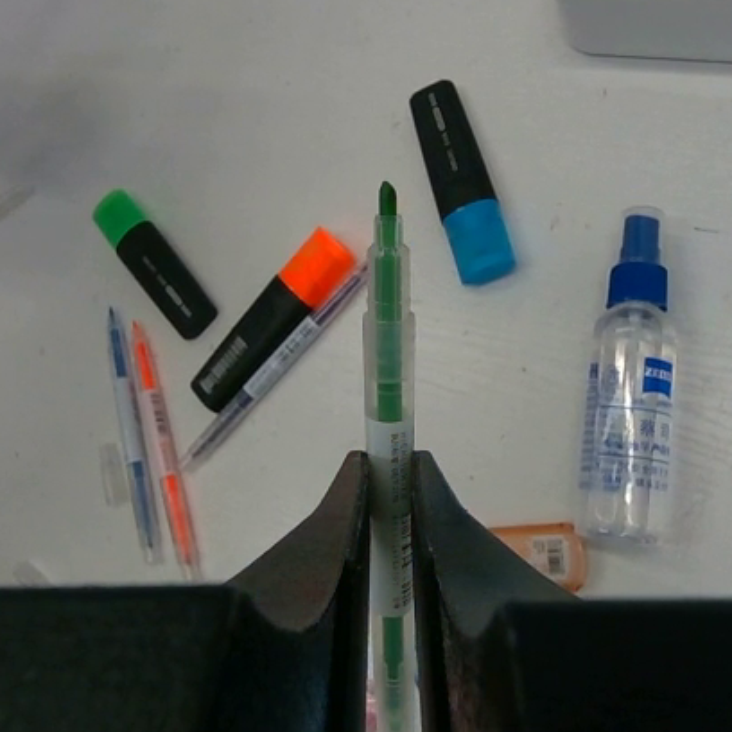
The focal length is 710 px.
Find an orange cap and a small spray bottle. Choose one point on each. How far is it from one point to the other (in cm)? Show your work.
Orange cap: at (323, 262), depth: about 33.6 cm
Small spray bottle: at (627, 451), depth: about 25.5 cm
Offset in the image plane: about 14.3 cm
Depth offset = 33.6 - 25.5 = 8.1 cm
Straight-line distance = sqrt(offset in the image plane^2 + depth offset^2) = sqrt(14.3^2 + 8.1^2) = 16.4 cm
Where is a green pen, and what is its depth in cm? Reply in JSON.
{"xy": [388, 325], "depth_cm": 13.0}
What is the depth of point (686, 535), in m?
0.265
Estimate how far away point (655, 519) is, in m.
0.251
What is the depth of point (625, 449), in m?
0.255
